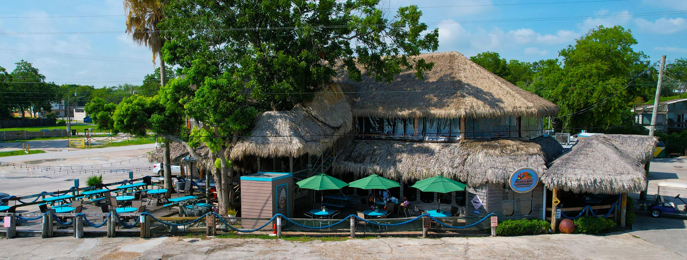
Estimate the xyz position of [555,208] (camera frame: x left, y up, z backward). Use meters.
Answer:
(-8.36, -3.09, -15.88)

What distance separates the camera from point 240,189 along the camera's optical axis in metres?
19.2

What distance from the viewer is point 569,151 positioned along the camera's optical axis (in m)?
18.5

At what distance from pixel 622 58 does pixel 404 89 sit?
3629cm

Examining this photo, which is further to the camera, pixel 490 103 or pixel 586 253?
pixel 490 103

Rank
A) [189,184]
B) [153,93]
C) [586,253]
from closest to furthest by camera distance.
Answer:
[586,253] < [189,184] < [153,93]

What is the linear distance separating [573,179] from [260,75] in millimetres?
13621

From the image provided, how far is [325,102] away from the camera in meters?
19.6

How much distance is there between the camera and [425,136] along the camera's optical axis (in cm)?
1984

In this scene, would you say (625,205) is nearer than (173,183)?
Yes

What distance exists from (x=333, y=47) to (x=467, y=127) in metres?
7.52

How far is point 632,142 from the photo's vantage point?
21.6 m

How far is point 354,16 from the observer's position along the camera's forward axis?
18641 mm

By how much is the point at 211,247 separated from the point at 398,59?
12.0m

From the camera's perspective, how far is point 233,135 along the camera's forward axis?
17672mm

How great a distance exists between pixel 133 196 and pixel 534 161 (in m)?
18.1

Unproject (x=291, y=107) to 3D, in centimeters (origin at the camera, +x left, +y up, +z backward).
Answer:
(252, 109, -1962)

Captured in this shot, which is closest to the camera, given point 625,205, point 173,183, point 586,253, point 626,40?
point 586,253

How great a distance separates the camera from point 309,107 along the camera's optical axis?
19.1 metres

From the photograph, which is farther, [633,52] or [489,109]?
[633,52]

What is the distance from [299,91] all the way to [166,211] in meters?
8.31

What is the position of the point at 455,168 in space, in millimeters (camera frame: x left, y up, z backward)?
(-4778, -1645, -17109)

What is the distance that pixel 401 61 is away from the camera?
64.0 feet
